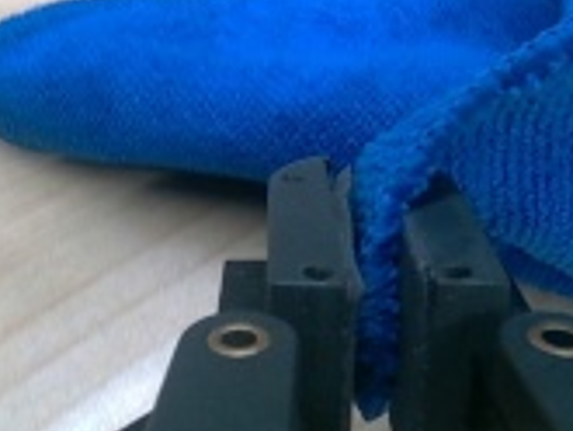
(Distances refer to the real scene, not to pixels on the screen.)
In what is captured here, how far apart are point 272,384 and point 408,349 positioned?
2.4cm

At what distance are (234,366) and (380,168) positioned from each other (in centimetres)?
3.9

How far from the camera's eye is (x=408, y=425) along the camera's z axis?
0.09 m

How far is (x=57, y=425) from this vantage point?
0.15 meters

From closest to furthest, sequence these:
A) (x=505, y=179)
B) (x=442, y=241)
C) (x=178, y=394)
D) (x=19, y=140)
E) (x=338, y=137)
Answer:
(x=178, y=394) → (x=442, y=241) → (x=505, y=179) → (x=338, y=137) → (x=19, y=140)

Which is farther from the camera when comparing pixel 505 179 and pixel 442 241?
pixel 505 179

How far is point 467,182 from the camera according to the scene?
0.11 meters

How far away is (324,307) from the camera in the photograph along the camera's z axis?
3.14 inches

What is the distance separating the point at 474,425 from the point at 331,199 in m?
0.03

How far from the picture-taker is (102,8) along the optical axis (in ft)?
0.55

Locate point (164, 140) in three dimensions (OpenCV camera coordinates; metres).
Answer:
(-0.026, -0.016, 0.161)

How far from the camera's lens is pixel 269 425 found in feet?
0.20

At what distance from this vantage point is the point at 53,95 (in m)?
0.16

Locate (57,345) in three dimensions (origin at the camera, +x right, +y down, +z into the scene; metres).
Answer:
(-0.049, 0.028, 0.162)

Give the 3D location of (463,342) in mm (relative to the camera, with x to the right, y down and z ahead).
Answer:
(18, 13, 78)

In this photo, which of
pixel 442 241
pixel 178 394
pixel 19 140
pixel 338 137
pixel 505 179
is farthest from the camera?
pixel 19 140

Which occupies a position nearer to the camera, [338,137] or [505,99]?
[505,99]

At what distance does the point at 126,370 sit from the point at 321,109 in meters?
0.07

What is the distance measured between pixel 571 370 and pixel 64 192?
0.457 feet

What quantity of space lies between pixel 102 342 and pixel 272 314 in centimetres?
9.3

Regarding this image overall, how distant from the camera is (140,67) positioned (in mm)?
157

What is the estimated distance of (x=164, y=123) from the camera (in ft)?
0.52

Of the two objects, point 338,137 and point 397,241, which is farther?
point 338,137
